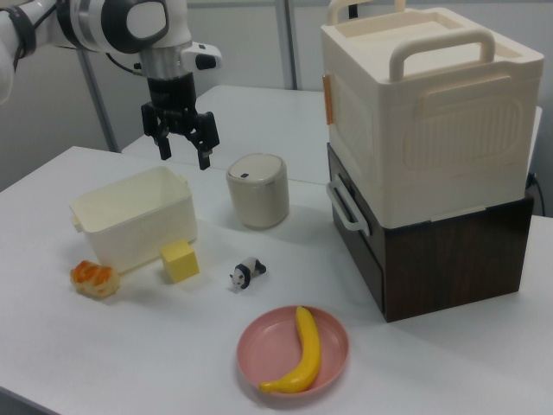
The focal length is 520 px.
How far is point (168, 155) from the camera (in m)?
0.97
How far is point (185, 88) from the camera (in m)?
0.85
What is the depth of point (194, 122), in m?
0.90
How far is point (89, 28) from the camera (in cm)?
71.6
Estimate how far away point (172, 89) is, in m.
0.84
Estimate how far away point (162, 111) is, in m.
0.90
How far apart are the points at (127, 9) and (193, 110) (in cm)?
21.3
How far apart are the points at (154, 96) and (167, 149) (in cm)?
13.0
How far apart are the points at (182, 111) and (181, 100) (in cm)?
2.3
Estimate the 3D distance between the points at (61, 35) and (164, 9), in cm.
15.4
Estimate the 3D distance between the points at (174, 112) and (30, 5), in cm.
26.1
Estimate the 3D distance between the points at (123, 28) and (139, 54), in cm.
11.6
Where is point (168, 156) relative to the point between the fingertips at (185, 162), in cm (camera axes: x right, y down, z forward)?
-3.6, -1.3, 2.1
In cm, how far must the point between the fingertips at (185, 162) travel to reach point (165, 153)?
4.5
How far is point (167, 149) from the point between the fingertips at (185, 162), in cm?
4.7
